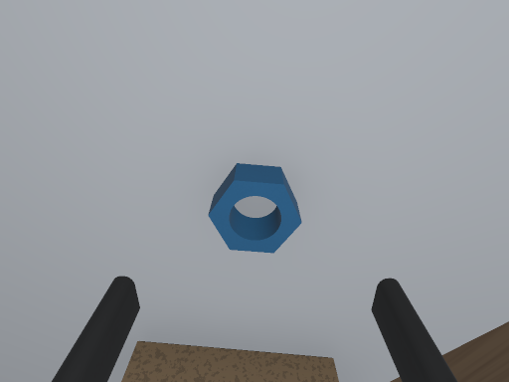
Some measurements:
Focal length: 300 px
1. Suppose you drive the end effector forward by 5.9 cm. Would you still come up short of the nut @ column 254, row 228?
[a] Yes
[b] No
[b] No
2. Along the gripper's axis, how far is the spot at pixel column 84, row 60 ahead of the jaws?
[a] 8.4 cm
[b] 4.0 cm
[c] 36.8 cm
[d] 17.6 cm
[b] 4.0 cm
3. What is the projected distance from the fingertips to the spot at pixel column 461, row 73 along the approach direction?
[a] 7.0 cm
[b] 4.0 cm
[b] 4.0 cm
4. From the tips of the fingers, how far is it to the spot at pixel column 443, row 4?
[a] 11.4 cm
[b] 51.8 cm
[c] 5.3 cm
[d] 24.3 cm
[a] 11.4 cm
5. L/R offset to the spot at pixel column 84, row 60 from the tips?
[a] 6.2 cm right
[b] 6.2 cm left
[b] 6.2 cm left
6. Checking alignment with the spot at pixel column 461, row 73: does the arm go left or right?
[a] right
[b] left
[a] right
